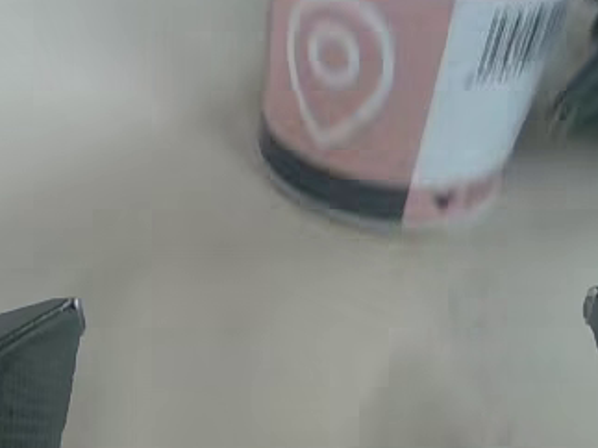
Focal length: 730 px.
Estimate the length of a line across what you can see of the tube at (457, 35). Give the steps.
Actual size ≈ 6.2 cm
Endpoints: (270, 24), (562, 42)
Size in pixels = √((562 - 270)² + (42 - 24)²) = 293 px
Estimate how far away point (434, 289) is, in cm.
16.3
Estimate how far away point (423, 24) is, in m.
0.137
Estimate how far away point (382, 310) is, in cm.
15.8
